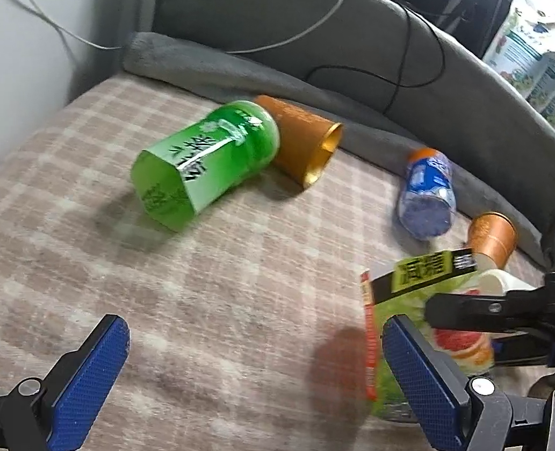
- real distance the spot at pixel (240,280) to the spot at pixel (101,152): 6.4 inches
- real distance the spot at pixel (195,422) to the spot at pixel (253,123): 8.5 inches
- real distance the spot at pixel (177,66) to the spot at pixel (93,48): 5.3 inches
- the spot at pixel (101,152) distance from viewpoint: 9.9 inches
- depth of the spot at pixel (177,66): 13.4 inches
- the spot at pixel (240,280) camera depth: 9.0 inches
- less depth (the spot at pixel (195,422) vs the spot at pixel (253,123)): the spot at pixel (195,422)
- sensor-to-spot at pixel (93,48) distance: 13.5 inches
